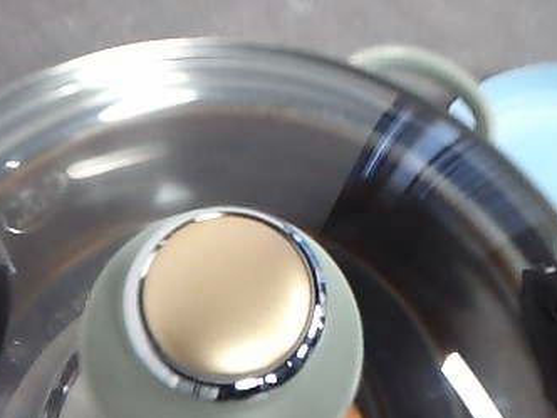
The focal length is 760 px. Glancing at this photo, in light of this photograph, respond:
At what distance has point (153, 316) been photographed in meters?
0.178

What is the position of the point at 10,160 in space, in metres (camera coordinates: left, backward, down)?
(0.093, -0.263, -0.017)

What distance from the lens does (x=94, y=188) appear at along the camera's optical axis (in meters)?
0.286

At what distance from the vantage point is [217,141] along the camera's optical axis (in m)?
0.292

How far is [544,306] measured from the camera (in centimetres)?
12.8

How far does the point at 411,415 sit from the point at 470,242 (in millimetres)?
75

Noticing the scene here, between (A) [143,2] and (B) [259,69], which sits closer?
(B) [259,69]

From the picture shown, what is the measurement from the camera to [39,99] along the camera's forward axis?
27.0 centimetres

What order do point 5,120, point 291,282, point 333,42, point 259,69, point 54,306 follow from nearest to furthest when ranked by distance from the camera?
point 291,282 < point 5,120 < point 259,69 < point 54,306 < point 333,42

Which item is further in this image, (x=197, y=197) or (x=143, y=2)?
(x=143, y=2)

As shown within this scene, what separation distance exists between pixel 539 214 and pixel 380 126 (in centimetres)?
6.5

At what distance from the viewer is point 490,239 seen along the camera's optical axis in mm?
278

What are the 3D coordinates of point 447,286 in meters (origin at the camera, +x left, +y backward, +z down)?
(-0.064, -0.296, 0.029)

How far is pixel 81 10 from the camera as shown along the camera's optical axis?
18.35 inches

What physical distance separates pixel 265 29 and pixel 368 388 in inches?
9.63

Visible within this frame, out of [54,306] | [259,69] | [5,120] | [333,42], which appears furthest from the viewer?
[333,42]

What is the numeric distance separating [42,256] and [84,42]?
0.203 meters

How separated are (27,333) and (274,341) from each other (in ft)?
0.529

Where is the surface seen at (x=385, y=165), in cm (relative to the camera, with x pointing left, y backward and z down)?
(-4.1, -29.4, -1.7)

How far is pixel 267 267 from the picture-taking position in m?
0.186

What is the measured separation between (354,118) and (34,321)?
0.148 m

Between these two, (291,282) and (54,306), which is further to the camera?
(54,306)

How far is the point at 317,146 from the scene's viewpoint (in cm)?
29.6
